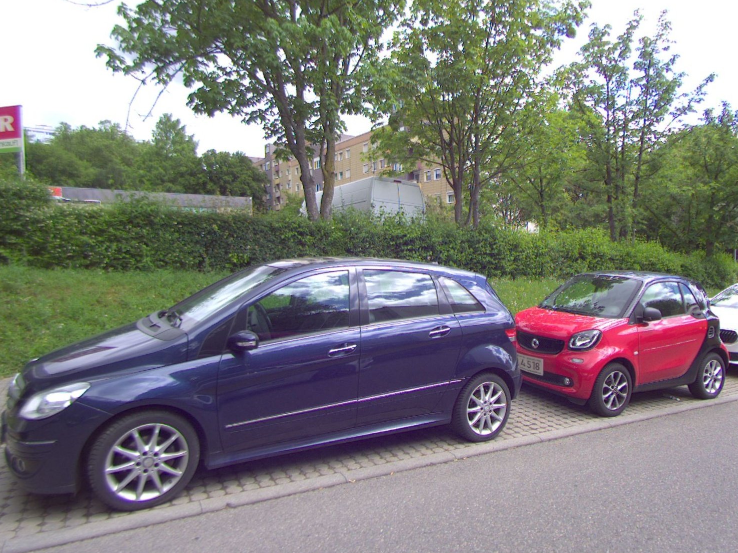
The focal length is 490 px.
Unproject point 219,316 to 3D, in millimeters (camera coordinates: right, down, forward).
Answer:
(-1025, 266, 3485)

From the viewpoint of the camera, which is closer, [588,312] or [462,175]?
[588,312]

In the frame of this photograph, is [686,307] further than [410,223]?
No

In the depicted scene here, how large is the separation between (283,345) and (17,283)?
18.8 ft

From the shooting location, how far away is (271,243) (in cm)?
1008

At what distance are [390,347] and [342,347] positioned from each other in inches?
16.4

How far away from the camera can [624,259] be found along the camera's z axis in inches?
659

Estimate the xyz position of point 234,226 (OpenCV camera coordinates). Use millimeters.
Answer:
(-2558, -923, 9676)

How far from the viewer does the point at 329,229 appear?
35.0 feet

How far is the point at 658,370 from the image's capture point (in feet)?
18.0

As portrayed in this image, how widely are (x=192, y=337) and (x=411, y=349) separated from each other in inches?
66.2

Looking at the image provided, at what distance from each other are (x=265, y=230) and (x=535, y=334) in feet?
19.8

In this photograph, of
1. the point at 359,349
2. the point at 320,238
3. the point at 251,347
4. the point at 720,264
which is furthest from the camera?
the point at 720,264

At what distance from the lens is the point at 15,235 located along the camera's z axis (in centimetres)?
837

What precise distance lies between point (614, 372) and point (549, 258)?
401 inches

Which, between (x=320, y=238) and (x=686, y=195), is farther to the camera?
(x=686, y=195)

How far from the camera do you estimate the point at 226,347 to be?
344cm

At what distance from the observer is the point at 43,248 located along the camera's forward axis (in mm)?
8506

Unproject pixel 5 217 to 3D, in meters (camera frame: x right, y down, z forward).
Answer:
(-5.70, -0.89, 8.24)

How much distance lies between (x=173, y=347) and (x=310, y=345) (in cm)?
91

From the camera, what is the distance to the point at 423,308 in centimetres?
467

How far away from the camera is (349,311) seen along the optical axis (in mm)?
3820

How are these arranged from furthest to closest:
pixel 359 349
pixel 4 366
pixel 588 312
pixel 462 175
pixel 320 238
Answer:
pixel 462 175 → pixel 320 238 → pixel 4 366 → pixel 588 312 → pixel 359 349
